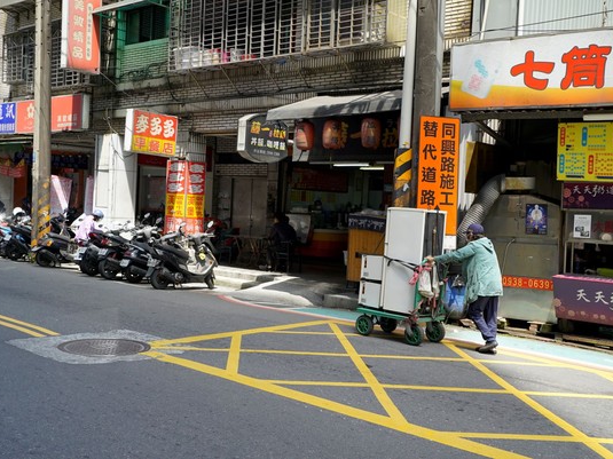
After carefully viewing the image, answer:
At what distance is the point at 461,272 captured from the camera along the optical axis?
9294 mm

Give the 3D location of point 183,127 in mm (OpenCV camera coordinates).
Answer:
(-3299, -2744, 16805)

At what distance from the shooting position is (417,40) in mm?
9623

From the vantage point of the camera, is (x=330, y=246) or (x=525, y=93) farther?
(x=330, y=246)

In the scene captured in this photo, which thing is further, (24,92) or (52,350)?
(24,92)

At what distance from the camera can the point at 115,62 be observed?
18.5 metres

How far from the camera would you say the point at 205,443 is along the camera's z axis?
176 inches

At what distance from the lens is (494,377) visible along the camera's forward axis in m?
6.97

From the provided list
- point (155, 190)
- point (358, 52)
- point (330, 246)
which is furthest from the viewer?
point (155, 190)

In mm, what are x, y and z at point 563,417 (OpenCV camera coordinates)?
(2309, 1691, 5661)

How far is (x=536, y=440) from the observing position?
4975mm

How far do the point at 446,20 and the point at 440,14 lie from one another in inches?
102

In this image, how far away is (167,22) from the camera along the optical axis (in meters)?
17.4

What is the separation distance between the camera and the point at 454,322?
10256mm

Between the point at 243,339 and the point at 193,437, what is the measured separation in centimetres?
344

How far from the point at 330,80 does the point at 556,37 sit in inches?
220

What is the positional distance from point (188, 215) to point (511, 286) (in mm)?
9287

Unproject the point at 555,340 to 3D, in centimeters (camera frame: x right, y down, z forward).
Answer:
(365, 163, 923)

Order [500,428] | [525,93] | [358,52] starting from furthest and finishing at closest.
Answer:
[358,52] → [525,93] → [500,428]

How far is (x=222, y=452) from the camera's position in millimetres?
4314

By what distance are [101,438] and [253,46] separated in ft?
39.8

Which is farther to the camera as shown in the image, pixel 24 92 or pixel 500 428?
pixel 24 92

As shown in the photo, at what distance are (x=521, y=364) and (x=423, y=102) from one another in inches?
163
